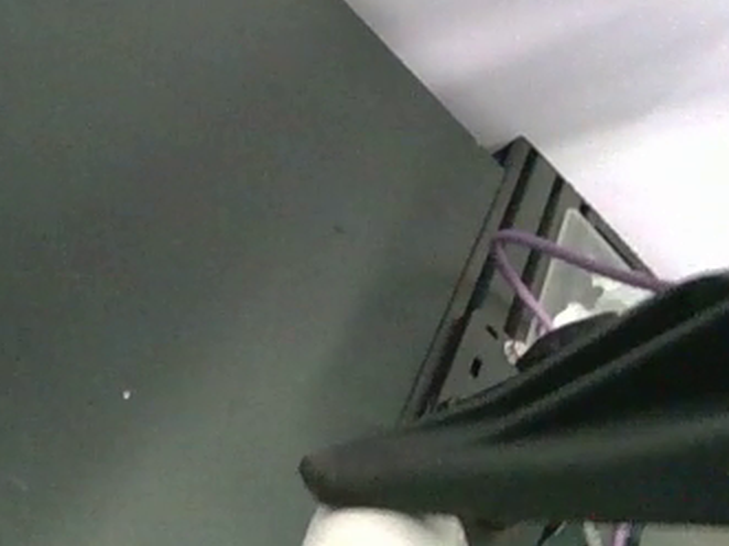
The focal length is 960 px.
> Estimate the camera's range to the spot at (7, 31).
Approx. 44.2 cm.
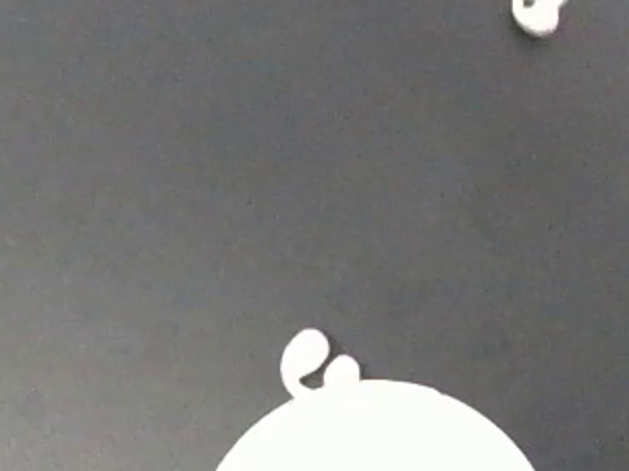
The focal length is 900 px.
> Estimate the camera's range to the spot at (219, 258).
Approx. 34.6 cm.
